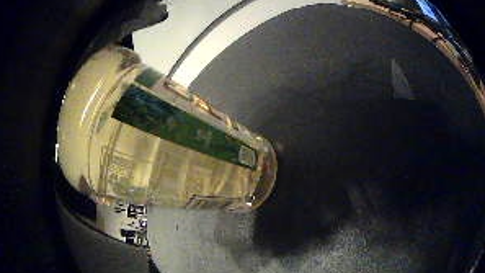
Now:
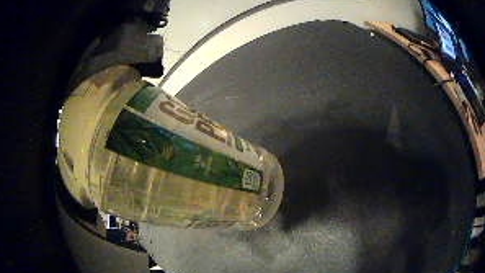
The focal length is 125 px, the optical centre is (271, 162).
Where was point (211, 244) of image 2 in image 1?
[196, 258]
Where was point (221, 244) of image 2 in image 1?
[204, 258]
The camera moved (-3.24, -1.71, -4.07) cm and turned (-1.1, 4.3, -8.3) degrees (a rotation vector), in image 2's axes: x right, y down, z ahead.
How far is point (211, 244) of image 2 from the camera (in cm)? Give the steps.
Match in image 1: (196, 258)
Lens distortion: too large to triangulate
Estimated depth ≈ 15.6 cm
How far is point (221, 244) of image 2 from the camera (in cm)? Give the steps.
Match in image 1: (204, 258)
Lens distortion: too large to triangulate
Estimated depth ≈ 15.1 cm
